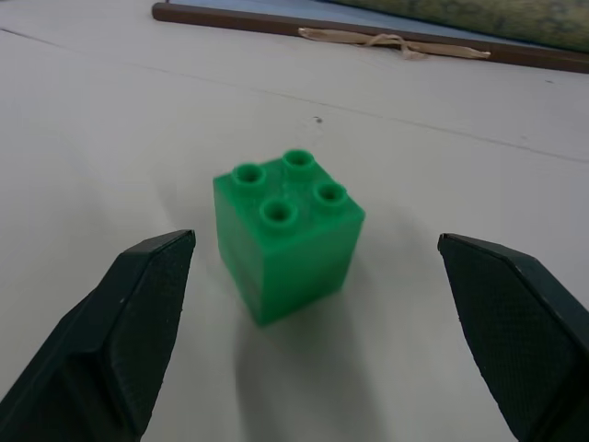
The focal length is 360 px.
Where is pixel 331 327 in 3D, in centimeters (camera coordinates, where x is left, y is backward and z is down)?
(-1.2, -11.3, 3.3)

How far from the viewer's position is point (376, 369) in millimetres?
105

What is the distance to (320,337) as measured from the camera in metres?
0.111

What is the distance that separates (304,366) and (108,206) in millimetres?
96

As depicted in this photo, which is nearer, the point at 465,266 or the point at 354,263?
the point at 465,266

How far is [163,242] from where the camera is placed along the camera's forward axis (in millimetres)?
88

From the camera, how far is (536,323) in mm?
64

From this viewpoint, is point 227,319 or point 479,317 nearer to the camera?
point 479,317

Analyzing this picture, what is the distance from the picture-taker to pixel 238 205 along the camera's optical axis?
0.100 m

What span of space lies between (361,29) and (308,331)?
0.244 meters

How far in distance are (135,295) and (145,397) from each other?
0.064ft

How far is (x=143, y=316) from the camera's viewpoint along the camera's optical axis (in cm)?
6.7

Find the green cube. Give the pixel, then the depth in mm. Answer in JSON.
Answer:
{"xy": [287, 235], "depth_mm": 93}

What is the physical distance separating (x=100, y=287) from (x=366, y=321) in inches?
3.09

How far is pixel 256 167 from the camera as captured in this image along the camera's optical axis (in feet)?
0.351

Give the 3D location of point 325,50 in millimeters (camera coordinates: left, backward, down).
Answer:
(-23, -261, -125)

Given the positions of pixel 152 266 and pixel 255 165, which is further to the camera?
pixel 255 165

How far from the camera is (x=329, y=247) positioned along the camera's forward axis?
4.02 inches
